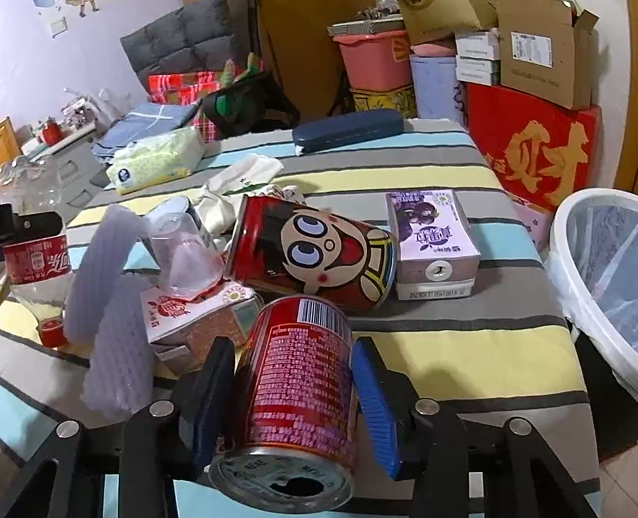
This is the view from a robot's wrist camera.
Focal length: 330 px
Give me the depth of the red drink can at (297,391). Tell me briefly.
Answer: 0.090 m from the camera.
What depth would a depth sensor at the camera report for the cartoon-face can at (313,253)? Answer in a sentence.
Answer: It's about 0.154 m away.
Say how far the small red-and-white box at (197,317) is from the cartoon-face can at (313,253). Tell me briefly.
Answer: Around 0.073 m, point to point.
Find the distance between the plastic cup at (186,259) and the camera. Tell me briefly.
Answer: About 0.179 m.
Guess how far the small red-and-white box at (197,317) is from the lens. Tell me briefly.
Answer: Estimated at 0.167 m.
